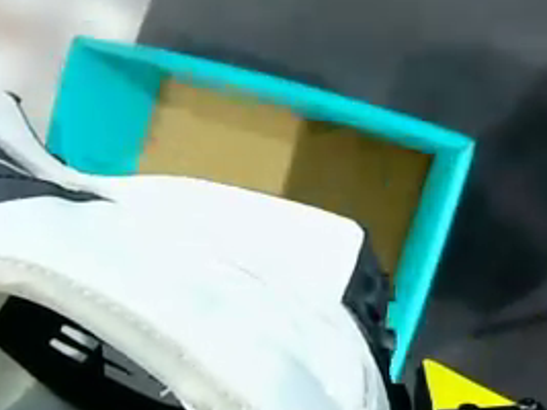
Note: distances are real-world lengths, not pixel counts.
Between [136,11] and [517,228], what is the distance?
45.6 centimetres

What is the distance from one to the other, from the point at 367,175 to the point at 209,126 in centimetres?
15.7

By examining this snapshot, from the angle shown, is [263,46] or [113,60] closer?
[113,60]

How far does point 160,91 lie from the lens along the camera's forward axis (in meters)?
0.422

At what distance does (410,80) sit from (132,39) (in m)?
0.299

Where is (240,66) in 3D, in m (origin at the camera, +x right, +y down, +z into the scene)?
(-0.036, -0.132, 0.406)

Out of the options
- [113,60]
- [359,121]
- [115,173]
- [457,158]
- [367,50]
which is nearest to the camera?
[457,158]

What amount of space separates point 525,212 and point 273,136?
0.245 m

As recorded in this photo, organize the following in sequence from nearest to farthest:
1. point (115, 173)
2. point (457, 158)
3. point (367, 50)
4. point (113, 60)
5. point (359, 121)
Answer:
point (457, 158) < point (359, 121) < point (113, 60) < point (367, 50) < point (115, 173)

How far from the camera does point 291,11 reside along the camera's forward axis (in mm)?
388

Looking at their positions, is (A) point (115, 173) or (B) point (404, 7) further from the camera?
(A) point (115, 173)

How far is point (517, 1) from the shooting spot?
1.086 ft

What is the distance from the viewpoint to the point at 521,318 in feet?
1.175

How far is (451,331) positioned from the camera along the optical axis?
0.377 metres

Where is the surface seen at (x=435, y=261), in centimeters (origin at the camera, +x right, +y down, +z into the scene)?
(9.5, 3.4, 24.2)

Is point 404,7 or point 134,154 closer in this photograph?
point 404,7

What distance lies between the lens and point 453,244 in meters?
0.370

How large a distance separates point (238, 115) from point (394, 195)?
0.162m

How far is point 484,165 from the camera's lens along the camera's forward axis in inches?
14.00

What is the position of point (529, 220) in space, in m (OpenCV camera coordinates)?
(0.233, 0.015, 0.349)

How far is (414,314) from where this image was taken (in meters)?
0.251

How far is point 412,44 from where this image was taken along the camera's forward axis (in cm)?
36.2

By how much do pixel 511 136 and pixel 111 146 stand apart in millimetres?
369
